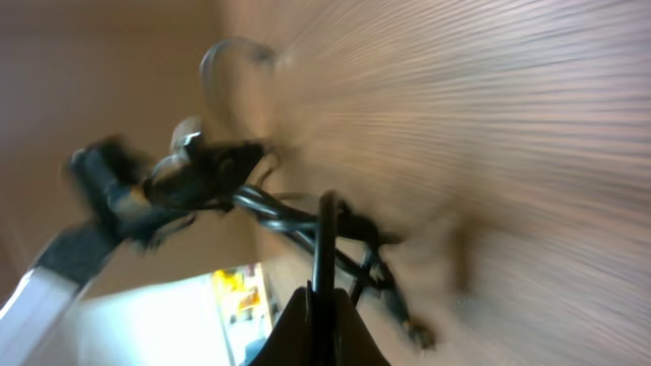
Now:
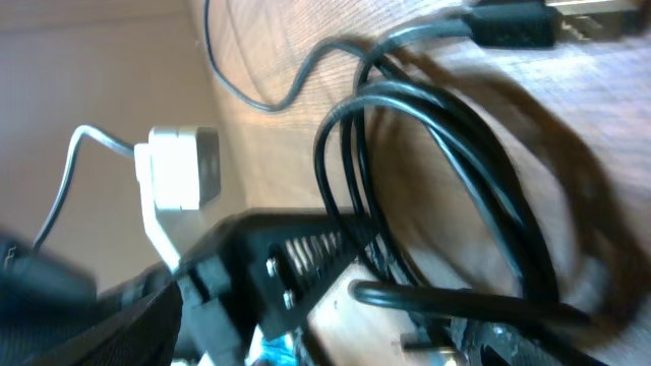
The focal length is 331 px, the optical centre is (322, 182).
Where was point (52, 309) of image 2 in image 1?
moved
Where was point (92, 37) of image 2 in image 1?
[127, 40]
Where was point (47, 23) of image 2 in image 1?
[89, 25]
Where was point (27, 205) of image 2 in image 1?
[48, 188]
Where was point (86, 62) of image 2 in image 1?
[119, 62]
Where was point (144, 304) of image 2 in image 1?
on the gripper
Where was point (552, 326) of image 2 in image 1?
on the gripper
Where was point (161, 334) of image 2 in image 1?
on the gripper
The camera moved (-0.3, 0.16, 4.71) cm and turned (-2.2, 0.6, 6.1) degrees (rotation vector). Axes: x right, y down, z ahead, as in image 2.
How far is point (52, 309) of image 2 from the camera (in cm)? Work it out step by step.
In image 1: it moved, so can't triangulate
Estimated depth ≈ 15.8 cm
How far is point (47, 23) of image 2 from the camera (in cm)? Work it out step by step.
In image 1: (89, 25)
Lens distortion: small
Without the rotation = (89, 25) rotated by (2.2, -0.6, -6.1) degrees = (63, 35)
Shift in x = 63 - 47 = 16 px
Pixels from centre = 63 - 322 = -259 px
Depth = (focal length * move right - pixels from centre * move ahead) / shift = (331 * (-0.3) - (-259) * 4.71) / 16 = (-99.3 - (-1219.89)) / 16 = 1120.59 / 16 = 70.0 cm
